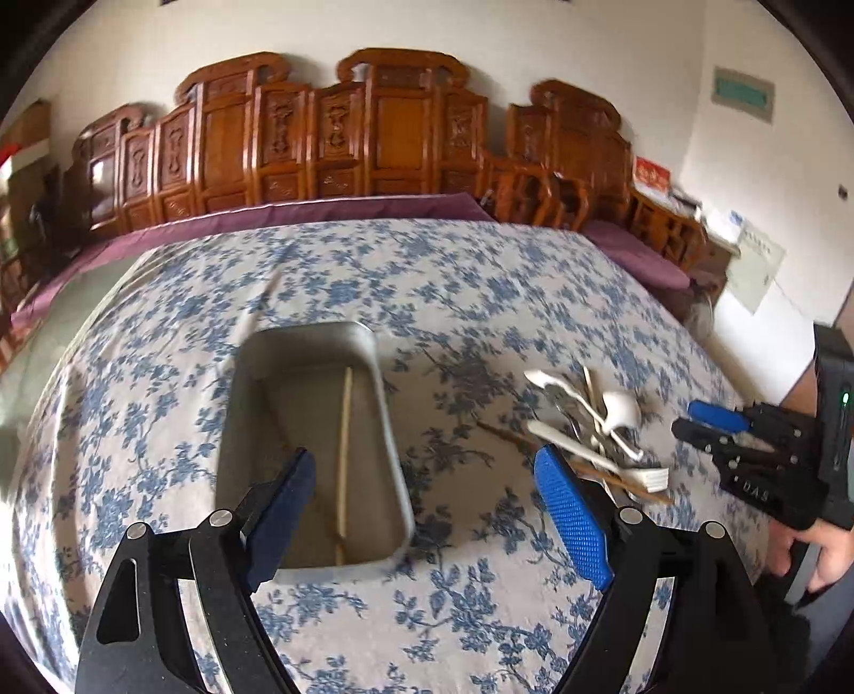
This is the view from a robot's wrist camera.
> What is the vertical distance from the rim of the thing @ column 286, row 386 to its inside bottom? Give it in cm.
4.9
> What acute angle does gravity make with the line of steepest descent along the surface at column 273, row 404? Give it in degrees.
87
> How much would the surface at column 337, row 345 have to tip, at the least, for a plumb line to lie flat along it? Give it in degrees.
7
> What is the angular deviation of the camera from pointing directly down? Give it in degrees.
49
